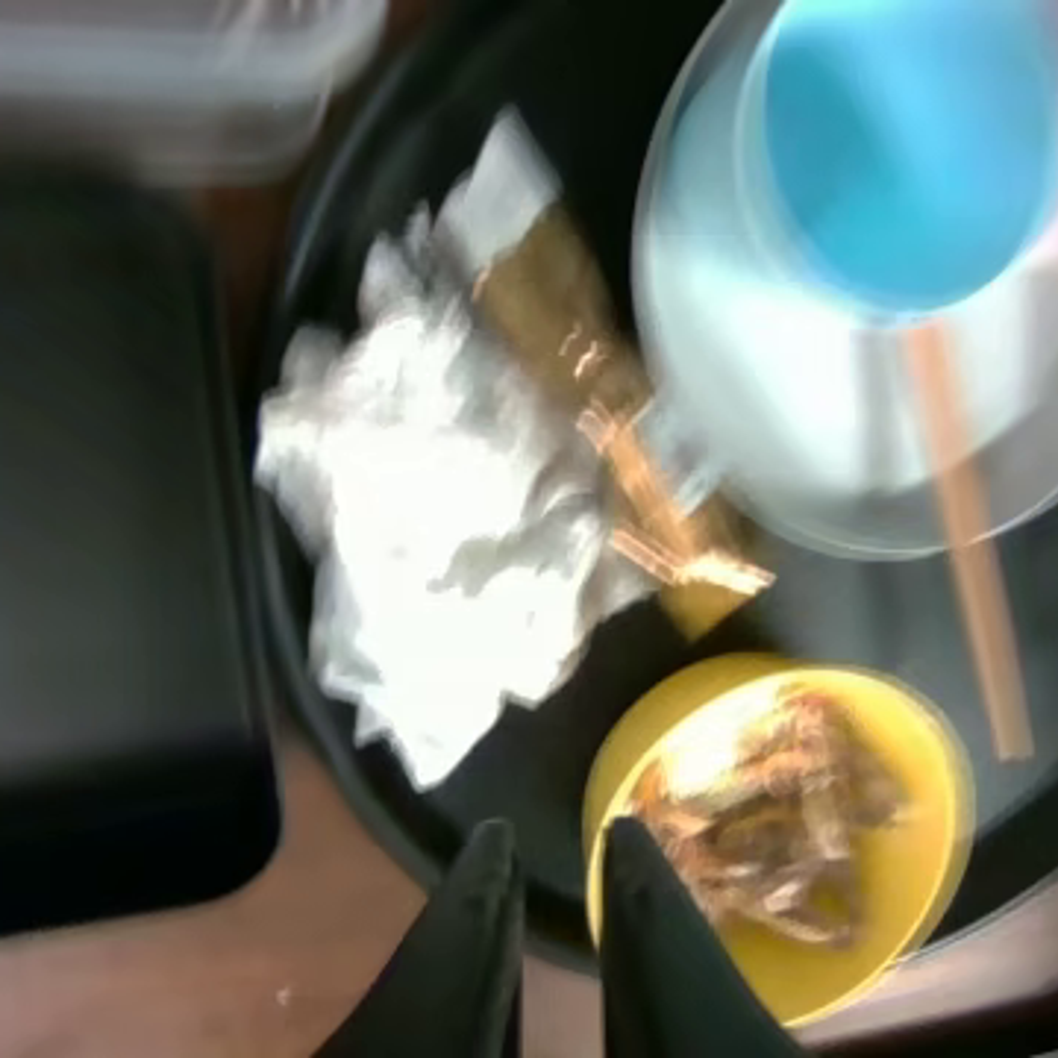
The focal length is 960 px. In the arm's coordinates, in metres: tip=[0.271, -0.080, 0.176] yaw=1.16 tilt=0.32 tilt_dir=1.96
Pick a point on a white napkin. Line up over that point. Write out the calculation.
White napkin: at (436, 545)
Spot straight below the gripper: (427, 522)
Gap right in the picture: about 0.003 m
Gap up in the picture: about -0.006 m
Picture right, in the arm's axes = (cos(yaw), sin(yaw)) = (cos(1.16), sin(1.16)) = (0.399, 0.917)
Picture up, in the arm's axes = (-sin(yaw), cos(yaw)) = (-0.917, 0.399)
Move = gap right * picture right + gap up * picture up = 0.003 * (0.399, 0.917) + (-0.006) * (-0.917, 0.399) = (0.007, 0.000) m
New position = tip + move = (0.271, -0.080) + (0.007, 0.000) = (0.278, -0.080) m
Length of the move = sqrt(0.007^2 + 0.000^2) = 0.007 m
Lined up to begin with (within 0.02 m)? 0.007 < 0.02, so yes
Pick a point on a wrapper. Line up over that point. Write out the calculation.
Wrapper: at (612, 412)
Spot straight below the gripper: (427, 522)
Gap right in the picture: about 0.049 m
Gap up in the picture: about 0.029 m
Picture right, in the arm's axes = (cos(yaw), sin(yaw)) = (cos(1.16), sin(1.16)) = (0.399, 0.917)
Picture up, in the arm's axes = (-sin(yaw), cos(yaw)) = (-0.917, 0.399)
Move = gap right * picture right + gap up * picture up = 0.049 * (0.399, 0.917) + 0.029 * (-0.917, 0.399) = (-0.007, 0.057) m
New position = tip + move = (0.271, -0.080) + (-0.007, 0.057) = (0.264, -0.023) m
Length of the move = sqrt((-0.007)^2 + 0.057^2) = 0.057 m
Lined up to begin with (within 0.02 m)? 0.057 >= 0.02, so no
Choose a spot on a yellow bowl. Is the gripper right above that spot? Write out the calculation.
Yellow bowl: at (786, 824)
Spot straight below the gripper: (427, 522)
Gap right in the picture: about 0.113 m
Gap up in the picture: about -0.108 m
Picture right, in the arm's axes = (cos(yaw), sin(yaw)) = (cos(1.16), sin(1.16)) = (0.399, 0.917)
Picture up, in the arm's axes = (-sin(yaw), cos(yaw)) = (-0.917, 0.399)
Move = gap right * picture right + gap up * picture up = 0.113 * (0.399, 0.917) + (-0.108) * (-0.917, 0.399) = (0.144, 0.061) m
New position = tip + move = (0.271, -0.080) + (0.144, 0.061) = (0.415, -0.019) m
Length of the move = sqrt(0.144^2 + 0.061^2) = 0.156 m
Lined up (within 0.02 m)? 0.156 >= 0.02, so no
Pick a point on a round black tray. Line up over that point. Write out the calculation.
Round black tray: at (847, 615)
Spot straight below the gripper: (427, 522)
Gap right in the picture: about 0.144 m
Gap up in the picture: about -0.047 m
Picture right, in the arm's axes = (cos(yaw), sin(yaw)) = (cos(1.16), sin(1.16)) = (0.399, 0.917)
Picture up, in the arm's axes = (-sin(yaw), cos(yaw)) = (-0.917, 0.399)
Move = gap right * picture right + gap up * picture up = 0.144 * (0.399, 0.917) + (-0.047) * (-0.917, 0.399) = (0.101, 0.113) m
New position = tip + move = (0.271, -0.080) + (0.101, 0.113) = (0.372, 0.033) m
Length of the move = sqrt(0.101^2 + 0.113^2) = 0.152 m
Lined up to begin with (within 0.02 m)? 0.152 >= 0.02, so no
